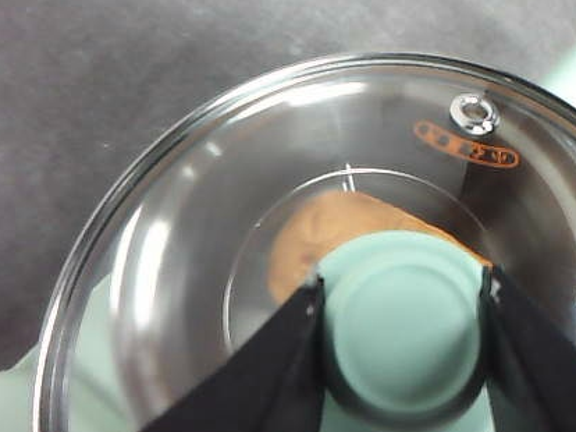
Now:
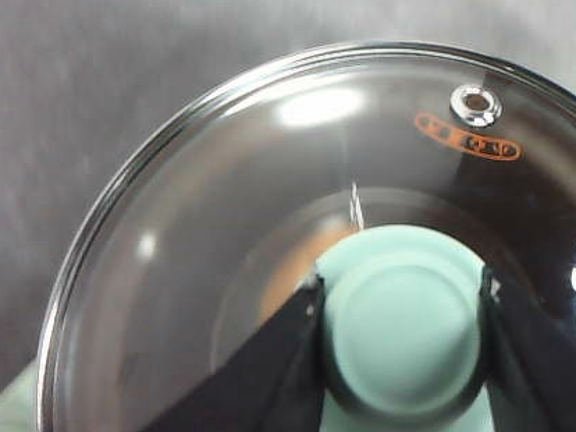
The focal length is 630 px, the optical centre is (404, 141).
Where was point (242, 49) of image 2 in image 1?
[248, 46]
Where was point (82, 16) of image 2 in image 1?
[103, 13]
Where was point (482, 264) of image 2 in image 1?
moved
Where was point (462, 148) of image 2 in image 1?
moved
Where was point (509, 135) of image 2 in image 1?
moved
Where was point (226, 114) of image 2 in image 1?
moved
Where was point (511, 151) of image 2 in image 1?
moved
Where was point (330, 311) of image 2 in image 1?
moved
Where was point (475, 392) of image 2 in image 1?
on the gripper
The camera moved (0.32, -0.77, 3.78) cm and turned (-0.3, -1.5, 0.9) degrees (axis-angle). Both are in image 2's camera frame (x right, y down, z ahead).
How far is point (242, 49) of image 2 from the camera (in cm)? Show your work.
Same point in image 1: (248, 46)
Lens distortion: small
Corrected for the turn = (248, 46) rotated by (0.3, 1.5, -0.9) degrees = (264, 46)
Disparity in x = 264 - 242 = 22 px
Pixels from centre = 264 - 404 = -140 px
Depth = (focal length * move right - pixels from centre * move ahead) / disparity = (630 * 0.32 - (-140) * 3.78) / 22 = (201.6 - (-529.2)) / 22 = 730.8 / 22 = 33.2 cm
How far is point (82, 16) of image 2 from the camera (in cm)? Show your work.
Same point in image 1: (103, 13)
Lens distortion: small
Corrected for the turn = (103, 13) rotated by (0.3, 1.5, -0.9) degrees = (121, 16)
Disparity in x = 121 - 82 = 39 px
Pixels from centre = 121 - 404 = -283 px
Depth = (focal length * move right - pixels from centre * move ahead) / disparity = (630 * 0.32 - (-283) * 3.78) / 39 = (201.6 - (-1069.74)) / 39 = 1271.34 / 39 = 32.6 cm
